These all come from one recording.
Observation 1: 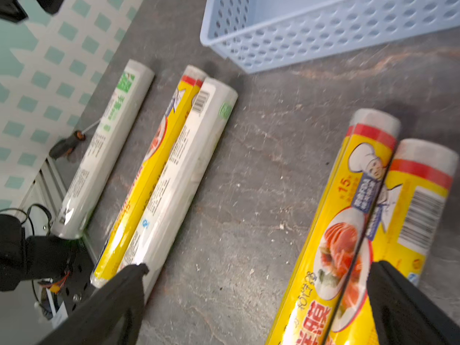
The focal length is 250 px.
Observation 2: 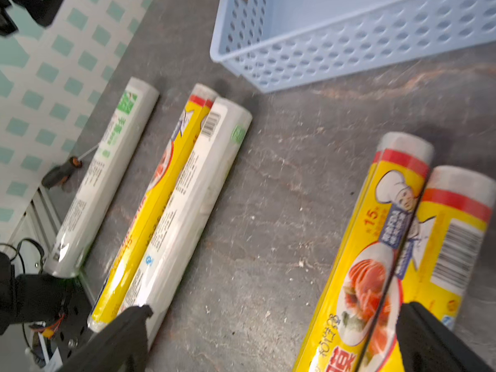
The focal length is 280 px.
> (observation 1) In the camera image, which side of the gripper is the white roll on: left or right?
Left
